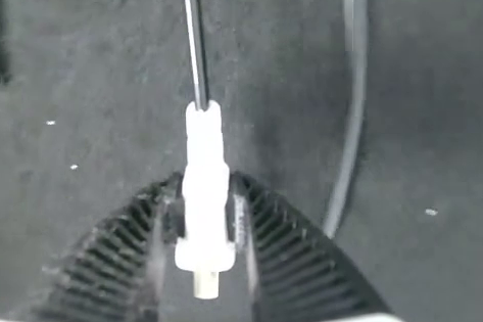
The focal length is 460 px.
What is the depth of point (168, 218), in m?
0.118
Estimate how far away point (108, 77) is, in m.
0.136
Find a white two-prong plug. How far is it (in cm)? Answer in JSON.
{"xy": [203, 189], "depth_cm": 12.2}
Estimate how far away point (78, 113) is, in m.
0.143
